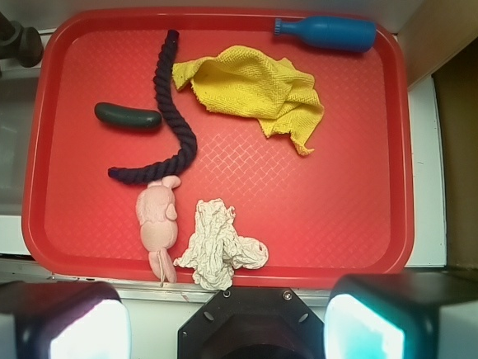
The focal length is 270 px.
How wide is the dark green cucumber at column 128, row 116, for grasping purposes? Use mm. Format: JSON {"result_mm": 22}
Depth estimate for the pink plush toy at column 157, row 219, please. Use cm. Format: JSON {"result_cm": 25.6}
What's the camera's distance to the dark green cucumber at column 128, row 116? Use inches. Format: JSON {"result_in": 11.0}
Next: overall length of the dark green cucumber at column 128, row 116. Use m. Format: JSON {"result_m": 0.073}
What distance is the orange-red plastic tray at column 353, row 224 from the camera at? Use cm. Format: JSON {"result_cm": 28.5}
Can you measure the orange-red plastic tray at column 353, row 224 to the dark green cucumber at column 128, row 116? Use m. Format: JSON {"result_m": 0.263}
